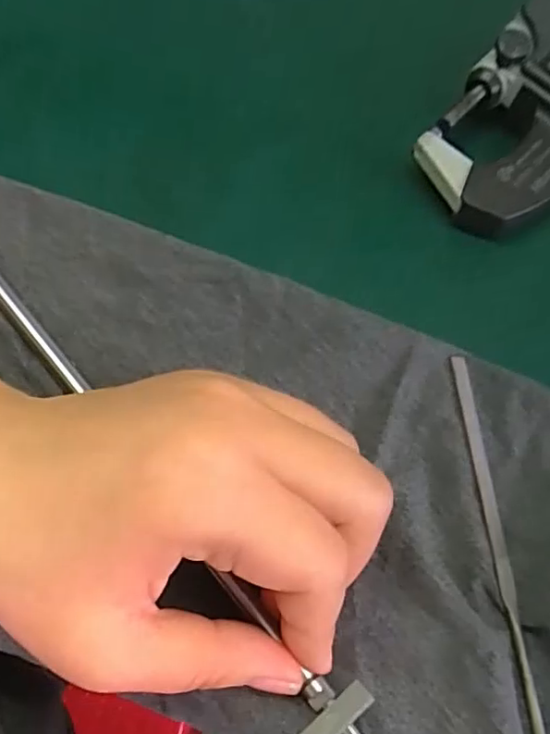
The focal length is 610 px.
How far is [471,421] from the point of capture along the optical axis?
19.7 cm

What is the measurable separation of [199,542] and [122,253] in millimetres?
130

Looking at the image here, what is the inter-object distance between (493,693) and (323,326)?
0.121 m

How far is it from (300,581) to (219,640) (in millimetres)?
31

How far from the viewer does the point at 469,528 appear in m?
0.179

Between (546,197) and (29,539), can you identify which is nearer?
(29,539)

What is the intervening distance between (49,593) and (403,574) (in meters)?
0.100

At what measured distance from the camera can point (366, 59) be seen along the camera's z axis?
1.752 ft

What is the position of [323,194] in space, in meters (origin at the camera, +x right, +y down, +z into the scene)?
(0.047, -0.169, 0.669)

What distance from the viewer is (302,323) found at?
20.8cm

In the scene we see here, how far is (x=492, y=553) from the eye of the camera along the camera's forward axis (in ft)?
0.578

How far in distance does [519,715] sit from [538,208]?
168mm

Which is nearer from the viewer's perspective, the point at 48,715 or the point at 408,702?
the point at 408,702

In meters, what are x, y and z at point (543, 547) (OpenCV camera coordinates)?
(0.077, 0.053, 0.175)

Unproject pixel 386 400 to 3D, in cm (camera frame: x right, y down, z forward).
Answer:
(3.5, 1.2, 19.8)

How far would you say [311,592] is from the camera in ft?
0.437

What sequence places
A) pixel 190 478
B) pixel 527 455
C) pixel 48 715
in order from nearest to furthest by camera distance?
pixel 190 478 → pixel 527 455 → pixel 48 715

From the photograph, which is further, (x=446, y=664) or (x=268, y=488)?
(x=446, y=664)

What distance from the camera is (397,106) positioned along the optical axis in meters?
0.566

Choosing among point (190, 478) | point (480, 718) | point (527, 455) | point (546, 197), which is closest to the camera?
point (190, 478)

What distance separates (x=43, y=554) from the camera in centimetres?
12.3

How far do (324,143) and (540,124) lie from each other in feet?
1.311

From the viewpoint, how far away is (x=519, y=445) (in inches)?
7.73
